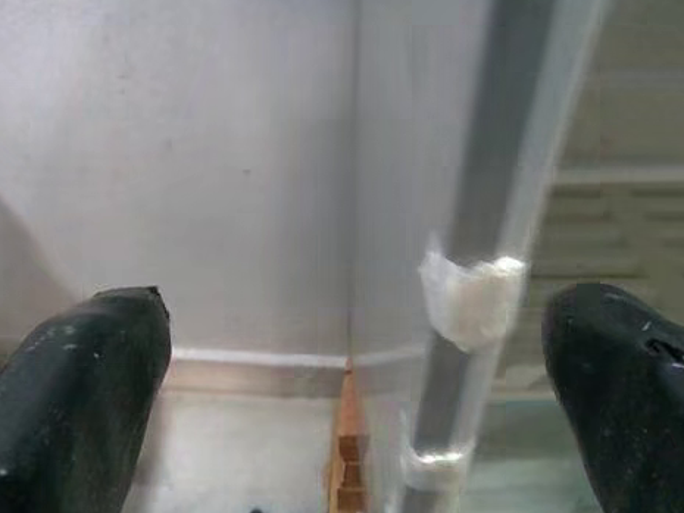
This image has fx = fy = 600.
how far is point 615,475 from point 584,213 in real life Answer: approximately 19.0 inches
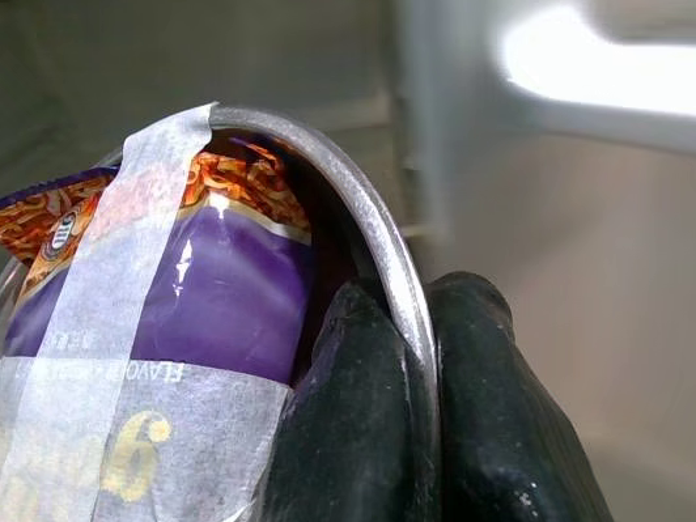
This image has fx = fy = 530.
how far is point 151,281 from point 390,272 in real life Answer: approximately 2.1 inches
